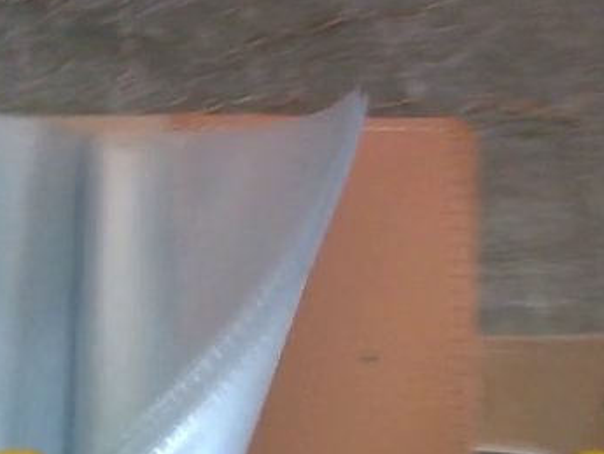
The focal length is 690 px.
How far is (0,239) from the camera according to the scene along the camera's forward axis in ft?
0.429

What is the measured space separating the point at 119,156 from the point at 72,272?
2.4 centimetres

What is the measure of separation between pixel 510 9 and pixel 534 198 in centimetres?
4.3

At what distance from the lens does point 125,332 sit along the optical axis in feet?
0.411

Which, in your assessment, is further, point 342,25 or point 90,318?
point 342,25

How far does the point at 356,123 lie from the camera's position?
0.457 ft

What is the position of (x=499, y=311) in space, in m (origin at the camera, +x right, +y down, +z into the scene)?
(0.042, 0.018, 0.145)

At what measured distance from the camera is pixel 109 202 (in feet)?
0.430

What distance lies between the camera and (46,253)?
0.131 m

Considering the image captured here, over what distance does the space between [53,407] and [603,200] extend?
12.2 cm

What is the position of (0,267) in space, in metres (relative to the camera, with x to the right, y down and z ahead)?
(-0.057, 0.008, 0.130)

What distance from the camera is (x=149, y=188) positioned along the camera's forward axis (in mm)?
133

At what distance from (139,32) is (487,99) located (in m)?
0.076

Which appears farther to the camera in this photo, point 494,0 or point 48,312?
point 494,0

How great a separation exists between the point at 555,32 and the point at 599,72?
0.53 inches

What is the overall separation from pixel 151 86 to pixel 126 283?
4.2 centimetres

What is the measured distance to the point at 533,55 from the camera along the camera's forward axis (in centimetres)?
15.3

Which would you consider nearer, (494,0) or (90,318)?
(90,318)

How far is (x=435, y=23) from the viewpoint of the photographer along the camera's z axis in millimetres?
151

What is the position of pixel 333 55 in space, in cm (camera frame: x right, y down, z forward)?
(0.7, -3.7, 14.8)

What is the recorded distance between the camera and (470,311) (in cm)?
13.9
